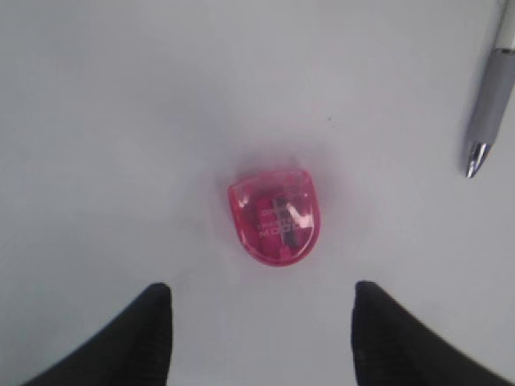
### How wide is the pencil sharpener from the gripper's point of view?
roughly 1.4 inches

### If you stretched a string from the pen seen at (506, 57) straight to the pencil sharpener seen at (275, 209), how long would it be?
Roughly 4.5 inches.

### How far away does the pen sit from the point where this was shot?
7.2 inches, roughly.

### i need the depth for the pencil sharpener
7.2 inches, roughly.

